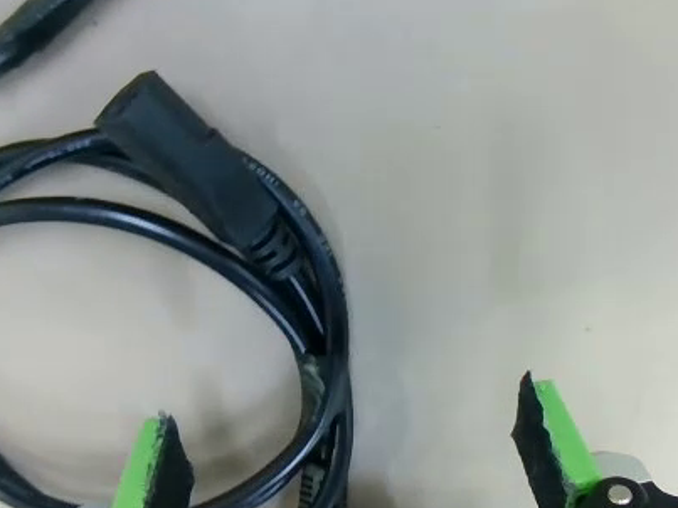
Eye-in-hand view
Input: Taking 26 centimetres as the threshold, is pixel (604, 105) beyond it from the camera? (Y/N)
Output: N
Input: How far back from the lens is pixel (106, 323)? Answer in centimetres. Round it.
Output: 18 centimetres
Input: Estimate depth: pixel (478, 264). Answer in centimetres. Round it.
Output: 17 centimetres
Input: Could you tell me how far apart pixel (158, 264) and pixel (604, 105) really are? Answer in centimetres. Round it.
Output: 13 centimetres
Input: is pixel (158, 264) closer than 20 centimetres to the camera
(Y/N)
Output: Y
